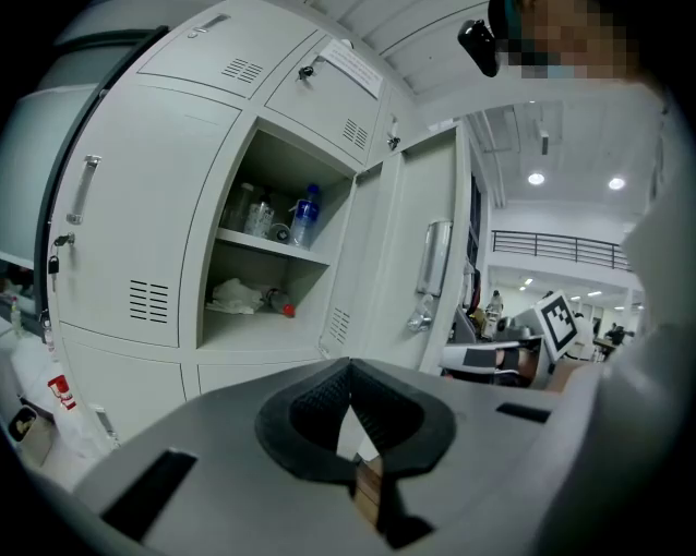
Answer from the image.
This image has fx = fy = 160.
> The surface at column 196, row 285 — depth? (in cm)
20.1
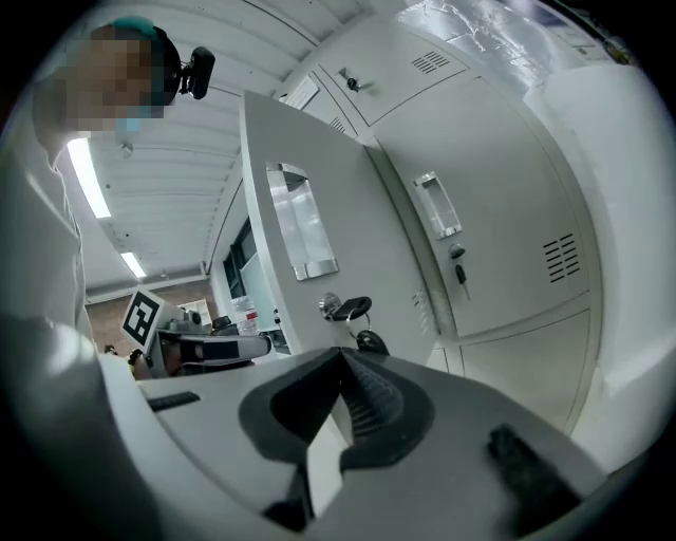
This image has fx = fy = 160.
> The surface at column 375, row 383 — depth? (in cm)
7.0
